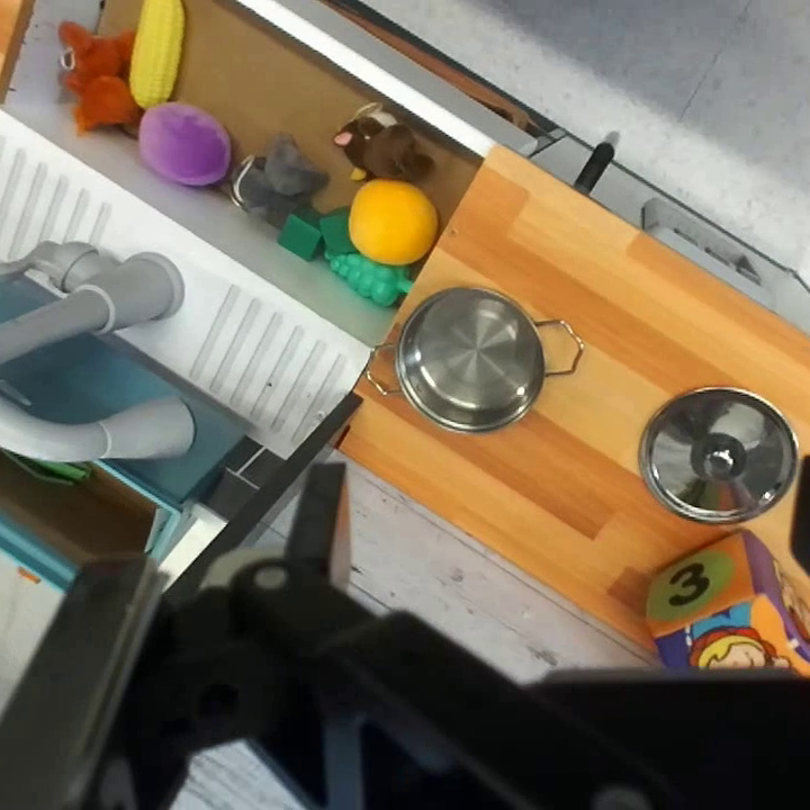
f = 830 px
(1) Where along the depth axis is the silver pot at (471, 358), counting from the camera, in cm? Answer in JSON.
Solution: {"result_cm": 56.3}
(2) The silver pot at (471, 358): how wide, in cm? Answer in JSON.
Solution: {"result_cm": 10.3}
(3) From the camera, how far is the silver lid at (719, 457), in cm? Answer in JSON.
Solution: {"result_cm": 54.3}
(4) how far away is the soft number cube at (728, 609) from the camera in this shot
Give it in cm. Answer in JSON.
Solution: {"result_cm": 49.6}
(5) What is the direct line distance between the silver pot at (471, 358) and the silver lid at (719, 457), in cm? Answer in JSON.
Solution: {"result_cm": 17.6}
